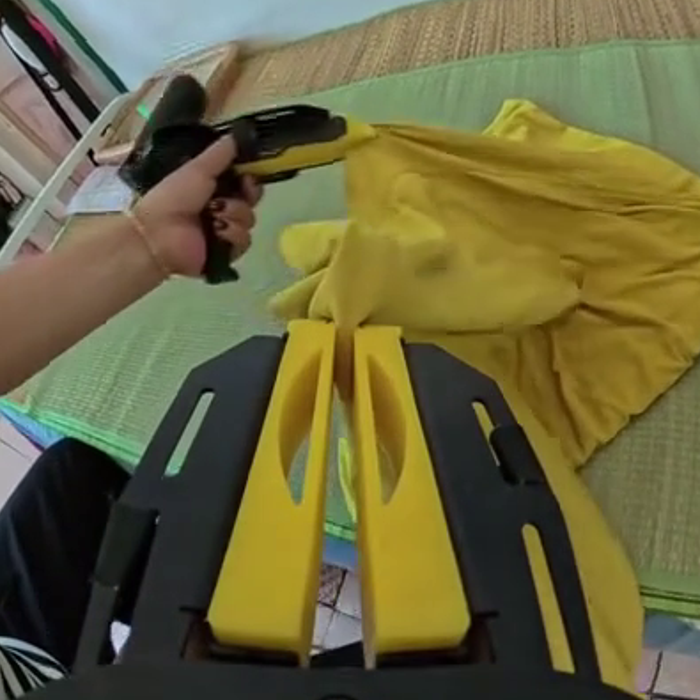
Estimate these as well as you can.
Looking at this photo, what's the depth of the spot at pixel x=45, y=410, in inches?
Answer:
32.2
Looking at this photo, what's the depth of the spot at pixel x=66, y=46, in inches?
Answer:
51.7
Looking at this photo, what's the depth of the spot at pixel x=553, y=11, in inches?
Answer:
30.5
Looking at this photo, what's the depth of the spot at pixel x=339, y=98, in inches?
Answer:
35.9
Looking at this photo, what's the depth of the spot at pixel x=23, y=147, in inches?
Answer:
82.5
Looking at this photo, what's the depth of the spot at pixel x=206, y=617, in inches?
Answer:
2.4
